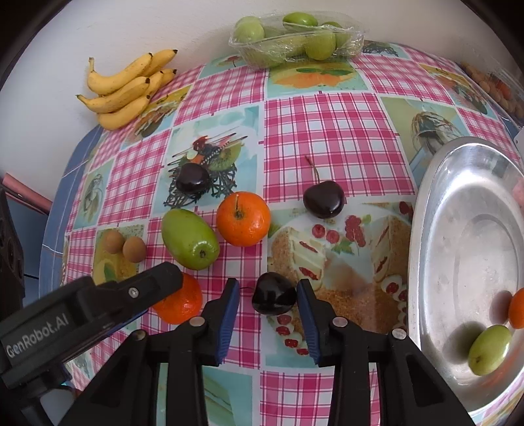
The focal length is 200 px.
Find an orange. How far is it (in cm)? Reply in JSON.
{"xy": [242, 215], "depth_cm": 12.5}
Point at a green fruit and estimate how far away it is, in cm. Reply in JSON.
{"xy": [190, 240], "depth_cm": 12.6}
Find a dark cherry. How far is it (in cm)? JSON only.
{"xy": [275, 293], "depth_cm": 11.5}
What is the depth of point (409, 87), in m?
0.149
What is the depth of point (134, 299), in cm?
7.9
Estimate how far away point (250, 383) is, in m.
0.117
